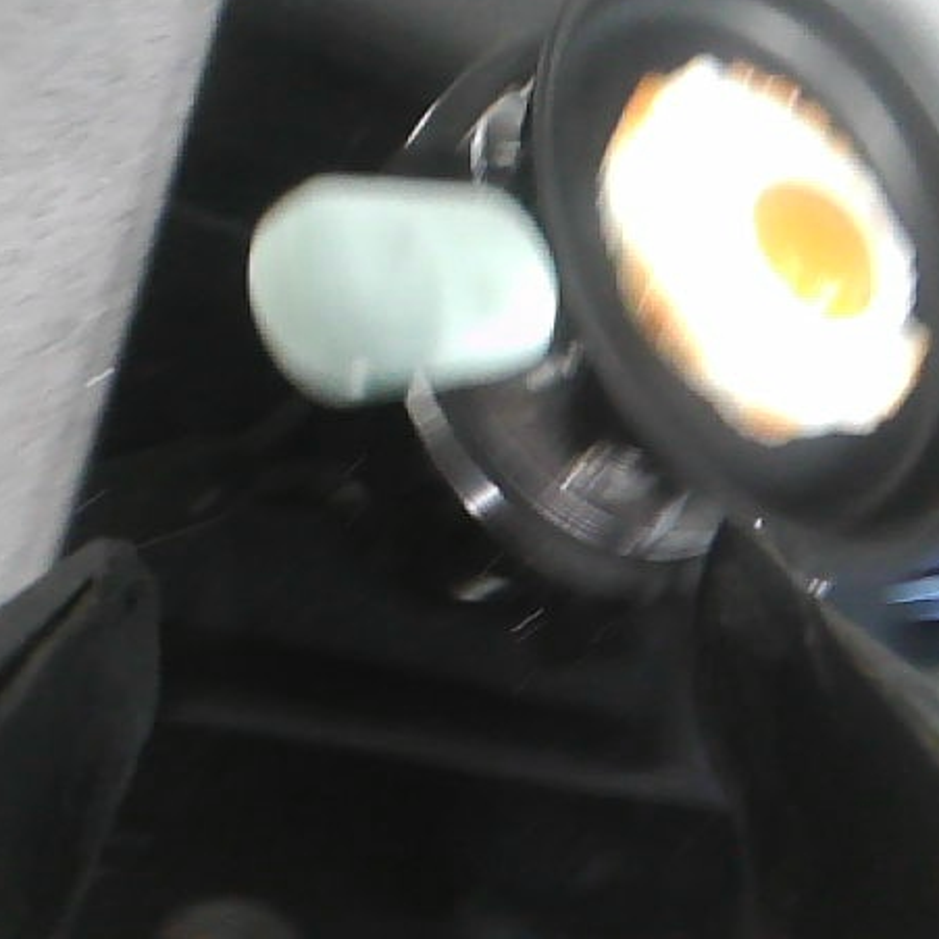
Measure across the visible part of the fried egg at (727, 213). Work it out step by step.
Real size ≈ 11.1 cm
Opposite edges: (633, 93), (887, 418)
Apparent size = √((887 − 633)² + (418 − 93)²) = 412 px
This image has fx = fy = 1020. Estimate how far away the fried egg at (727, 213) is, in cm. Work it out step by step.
Distance = focal length × real size ÷ apparent size = 1020 × 11.1 ÷ 412 = 27.5 cm
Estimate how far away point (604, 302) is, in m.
0.24
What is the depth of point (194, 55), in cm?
28.8
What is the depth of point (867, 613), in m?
0.35
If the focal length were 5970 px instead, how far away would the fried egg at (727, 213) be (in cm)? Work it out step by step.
Distance = focal length × real size ÷ apparent size = 5970 × 11.1 ÷ 412 = 160.8 cm
